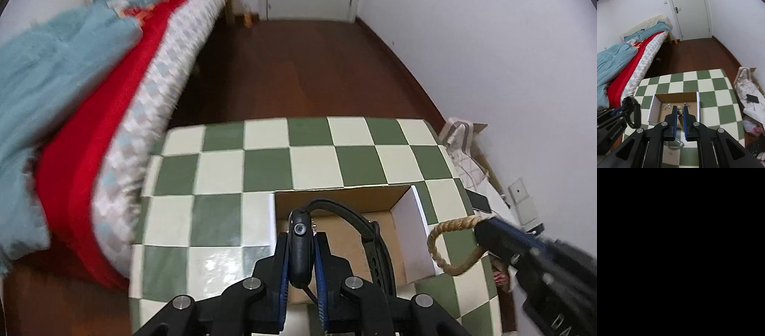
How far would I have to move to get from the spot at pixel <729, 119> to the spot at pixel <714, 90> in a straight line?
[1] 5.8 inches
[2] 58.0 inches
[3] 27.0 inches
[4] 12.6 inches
[1] 5.8 inches
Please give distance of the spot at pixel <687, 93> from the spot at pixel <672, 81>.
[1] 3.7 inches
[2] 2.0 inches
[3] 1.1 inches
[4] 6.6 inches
[4] 6.6 inches
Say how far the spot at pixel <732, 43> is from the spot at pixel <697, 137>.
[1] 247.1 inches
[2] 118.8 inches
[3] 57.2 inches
[3] 57.2 inches
